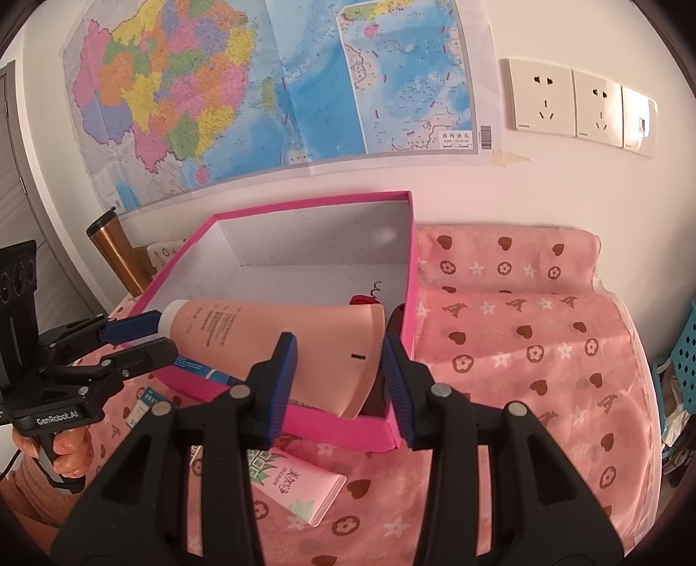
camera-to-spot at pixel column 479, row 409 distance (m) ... 0.067
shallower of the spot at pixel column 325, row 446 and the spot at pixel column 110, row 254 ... spot at pixel column 325, row 446
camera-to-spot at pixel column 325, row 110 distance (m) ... 0.272
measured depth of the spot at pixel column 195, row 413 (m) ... 0.068
